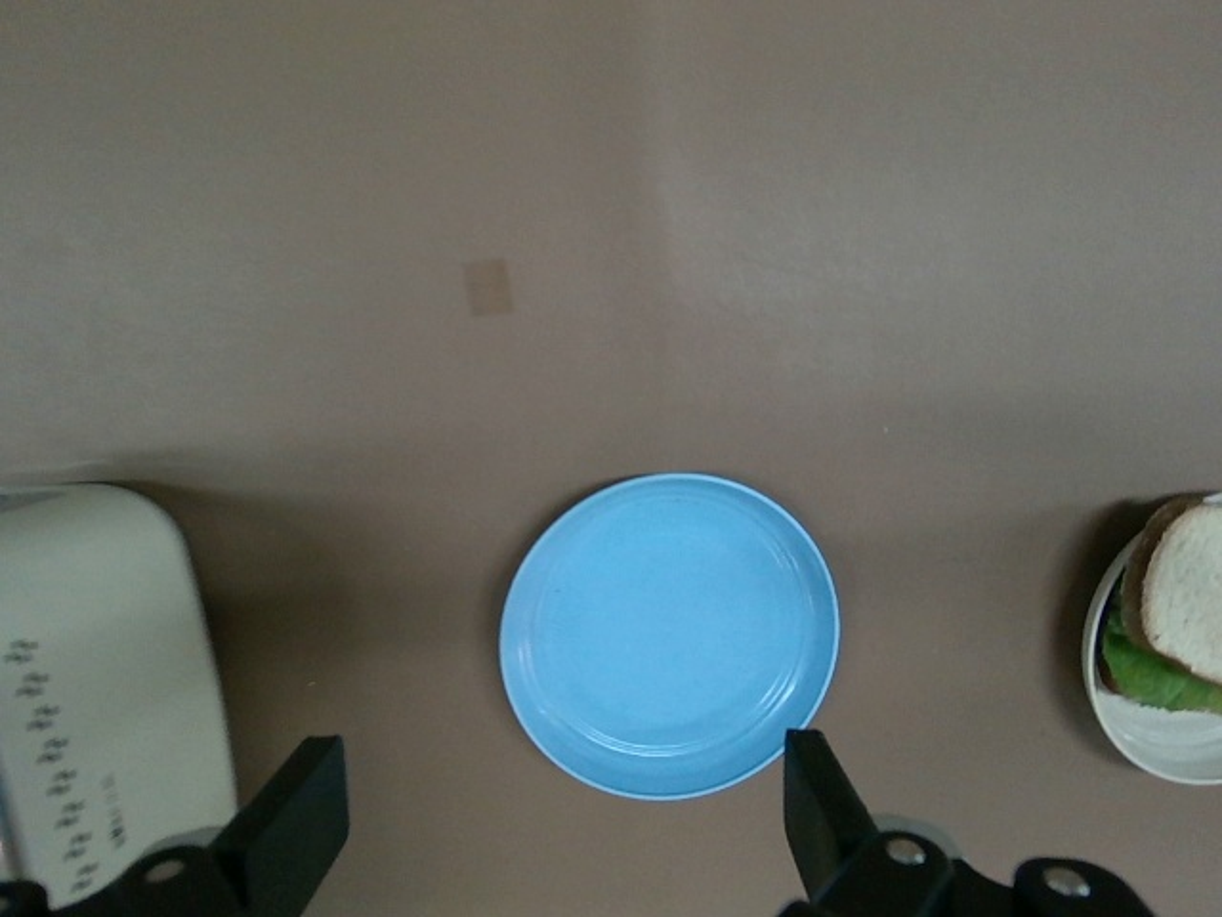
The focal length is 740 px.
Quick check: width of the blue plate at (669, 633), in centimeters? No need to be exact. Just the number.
20
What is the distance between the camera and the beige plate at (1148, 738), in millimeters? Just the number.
489
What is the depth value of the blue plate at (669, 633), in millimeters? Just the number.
443
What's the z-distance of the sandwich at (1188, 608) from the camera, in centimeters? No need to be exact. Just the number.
44
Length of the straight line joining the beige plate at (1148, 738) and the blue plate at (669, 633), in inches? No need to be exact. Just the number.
13
